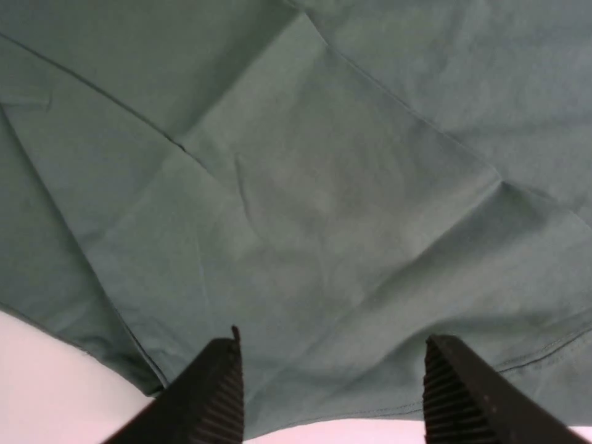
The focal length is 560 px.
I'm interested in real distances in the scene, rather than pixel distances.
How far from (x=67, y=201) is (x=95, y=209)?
16mm

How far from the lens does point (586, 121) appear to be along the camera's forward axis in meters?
0.314

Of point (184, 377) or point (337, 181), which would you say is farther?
point (337, 181)

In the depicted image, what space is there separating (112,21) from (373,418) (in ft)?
0.874

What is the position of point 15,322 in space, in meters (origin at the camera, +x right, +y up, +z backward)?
(-0.148, -0.053, -0.302)

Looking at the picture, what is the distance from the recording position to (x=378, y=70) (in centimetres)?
32.3

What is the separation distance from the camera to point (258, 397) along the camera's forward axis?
10.75 inches

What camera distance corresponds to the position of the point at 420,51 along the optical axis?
1.065 ft

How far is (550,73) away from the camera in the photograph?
321 mm

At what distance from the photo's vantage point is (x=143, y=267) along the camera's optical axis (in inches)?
11.73

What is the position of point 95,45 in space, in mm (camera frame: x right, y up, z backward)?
(-115, 102, -331)

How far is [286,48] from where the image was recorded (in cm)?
32.4

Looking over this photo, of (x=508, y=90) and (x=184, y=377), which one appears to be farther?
(x=508, y=90)

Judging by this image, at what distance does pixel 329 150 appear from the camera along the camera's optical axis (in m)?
0.312

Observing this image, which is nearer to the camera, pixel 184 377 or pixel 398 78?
pixel 184 377

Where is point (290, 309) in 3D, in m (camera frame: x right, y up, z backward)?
(-0.003, -0.046, -0.293)

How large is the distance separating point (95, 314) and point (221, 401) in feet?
0.724

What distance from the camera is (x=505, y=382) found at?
93 mm

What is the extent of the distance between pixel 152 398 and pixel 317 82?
0.635 ft

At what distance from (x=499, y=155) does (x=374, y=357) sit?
13.2cm

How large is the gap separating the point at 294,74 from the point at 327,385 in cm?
17.2
